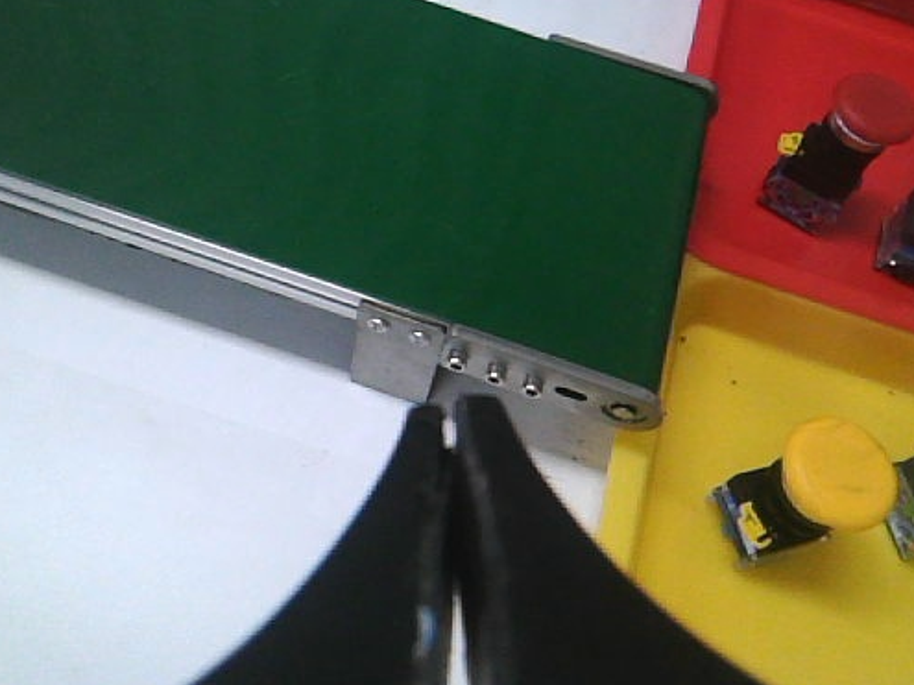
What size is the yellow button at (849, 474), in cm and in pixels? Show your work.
True span ≈ 3.7 cm
Endpoints: (781, 474), (894, 474)
Apparent span = 894 - 781 = 113 px
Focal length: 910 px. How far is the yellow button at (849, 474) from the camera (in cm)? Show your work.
Distance = focal length × true span / apparent span = 910 × 3.7 / 113 = 29.8 cm
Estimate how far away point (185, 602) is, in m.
0.325
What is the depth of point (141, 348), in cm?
37.4
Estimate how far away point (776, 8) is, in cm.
53.0
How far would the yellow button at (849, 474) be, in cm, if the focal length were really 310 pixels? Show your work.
Distance = focal length × true span / apparent span = 310 × 3.7 / 113 = 10.2 cm
